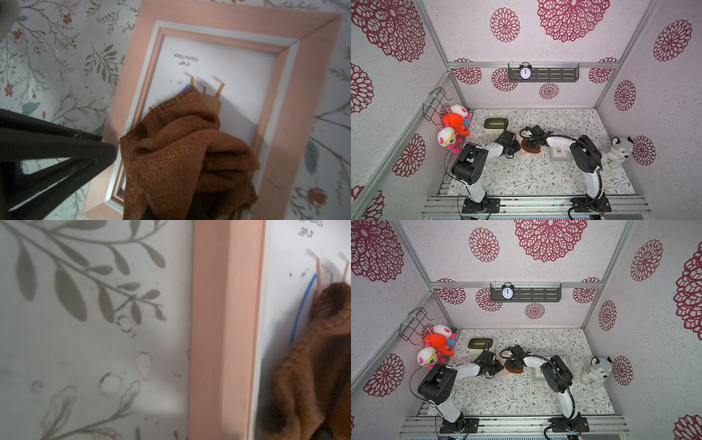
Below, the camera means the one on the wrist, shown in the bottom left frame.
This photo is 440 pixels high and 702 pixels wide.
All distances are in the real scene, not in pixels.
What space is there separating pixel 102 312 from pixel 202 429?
0.162 feet

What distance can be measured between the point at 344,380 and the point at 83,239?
0.118 m

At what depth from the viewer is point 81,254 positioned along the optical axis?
0.074 meters

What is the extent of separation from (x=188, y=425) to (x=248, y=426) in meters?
0.024

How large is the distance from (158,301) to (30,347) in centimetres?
3.6

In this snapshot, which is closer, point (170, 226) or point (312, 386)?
point (170, 226)

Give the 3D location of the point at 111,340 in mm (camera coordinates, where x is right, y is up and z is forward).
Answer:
(-19, -3, 81)

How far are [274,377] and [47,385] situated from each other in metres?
0.084

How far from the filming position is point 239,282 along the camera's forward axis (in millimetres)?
74

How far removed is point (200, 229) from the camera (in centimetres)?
8.1

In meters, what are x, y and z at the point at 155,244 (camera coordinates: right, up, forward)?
(-0.005, 0.025, 0.081)

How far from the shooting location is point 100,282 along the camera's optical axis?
0.253 feet

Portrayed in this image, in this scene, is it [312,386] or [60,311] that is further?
[312,386]

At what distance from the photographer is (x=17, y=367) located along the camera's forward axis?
0.073m

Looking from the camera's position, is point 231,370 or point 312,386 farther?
point 312,386

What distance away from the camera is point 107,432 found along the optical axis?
3.34 inches

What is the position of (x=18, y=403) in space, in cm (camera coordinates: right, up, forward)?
(-4.0, -1.8, 7.4)

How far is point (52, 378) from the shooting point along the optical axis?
3.01 inches

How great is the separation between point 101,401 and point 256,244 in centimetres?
6.7

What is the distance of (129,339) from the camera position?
0.083 meters

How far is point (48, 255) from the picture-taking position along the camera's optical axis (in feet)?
0.234
